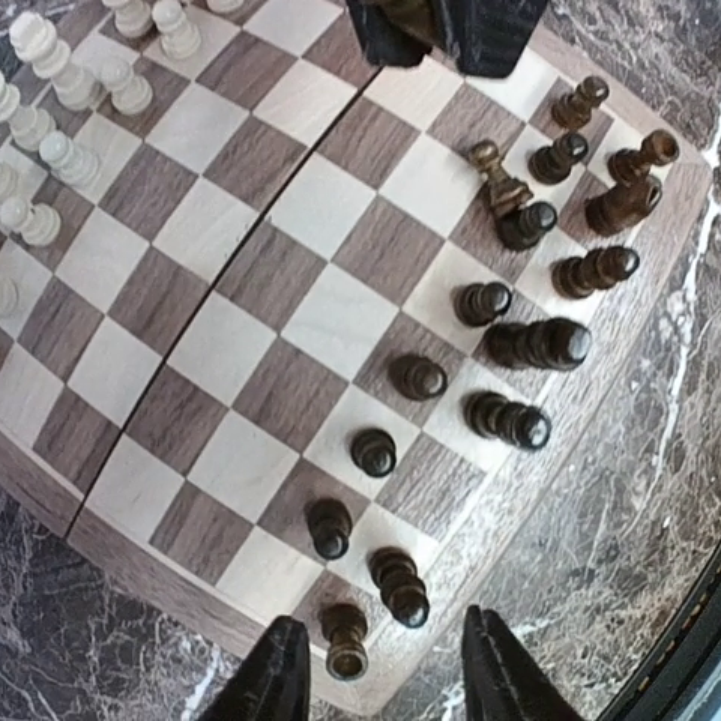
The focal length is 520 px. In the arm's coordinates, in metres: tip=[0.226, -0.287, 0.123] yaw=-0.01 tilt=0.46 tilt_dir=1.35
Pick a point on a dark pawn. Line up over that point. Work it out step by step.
Dark pawn: at (392, 570)
Spot straight below the gripper: (360, 524)
Offset right in the picture ~ 0.010 m
Offset up in the picture ~ -0.013 m
Picture right, in the arm's axes = (cos(yaw), sin(yaw)) = (cos(-0.01), sin(-0.01)) = (1.000, -0.010)
Picture up, in the arm's axes = (-sin(yaw), cos(yaw)) = (0.010, 1.000)
Move = offset right * picture right + offset up * picture up = 0.010 * (1.000, -0.010) + (-0.013) * (0.010, 1.000) = (0.010, -0.013) m
New position = tip + move = (0.226, -0.287) + (0.010, -0.013) = (0.236, -0.300) m
Distance to move = sqrt(0.010**2 + (-0.013)**2) = 0.016 m
Lined up before the move (within 0.02 m)? 0.016 < 0.02, so yes
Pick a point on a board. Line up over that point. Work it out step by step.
Board: at (275, 236)
Spot straight below the gripper: (360, 524)
Offset right in the picture ~ -0.028 m
Offset up in the picture ~ 0.102 m
Picture right, in the arm's axes = (cos(yaw), sin(yaw)) = (cos(-0.01), sin(-0.01)) = (1.000, -0.010)
Picture up, in the arm's axes = (-sin(yaw), cos(yaw)) = (0.010, 1.000)
Move = offset right * picture right + offset up * picture up = -0.028 * (1.000, -0.010) + 0.102 * (0.010, 1.000) = (-0.027, 0.102) m
New position = tip + move = (0.226, -0.287) + (-0.027, 0.102) = (0.199, -0.185) m
Distance to move = sqrt((-0.027)**2 + 0.102**2) = 0.106 m
Lined up before the move (within 0.02 m)? 0.106 >= 0.02, so no
